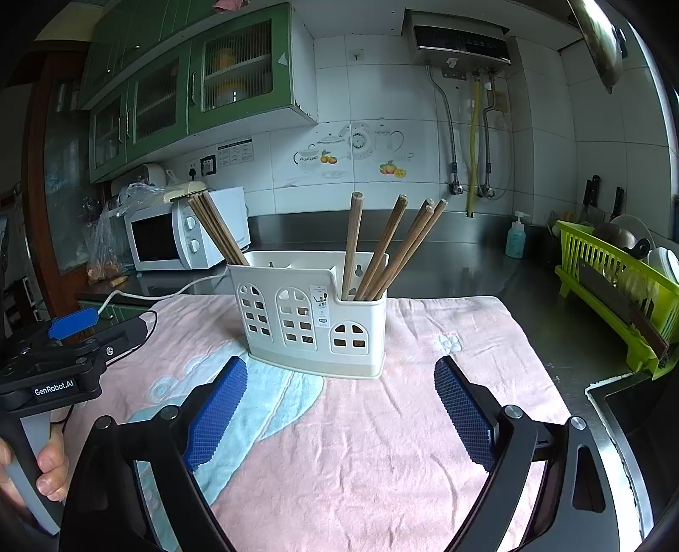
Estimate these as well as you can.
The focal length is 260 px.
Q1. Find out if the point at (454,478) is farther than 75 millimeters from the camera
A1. Yes.

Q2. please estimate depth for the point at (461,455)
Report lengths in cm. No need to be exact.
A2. I'd estimate 19 centimeters.

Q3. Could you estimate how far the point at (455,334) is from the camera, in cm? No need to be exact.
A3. Roughly 38 centimeters from the viewpoint.

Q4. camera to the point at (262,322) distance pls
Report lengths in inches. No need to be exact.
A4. Close to 13 inches.

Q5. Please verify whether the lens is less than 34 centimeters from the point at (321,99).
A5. No.

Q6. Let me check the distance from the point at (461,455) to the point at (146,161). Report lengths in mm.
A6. ~1330 millimeters

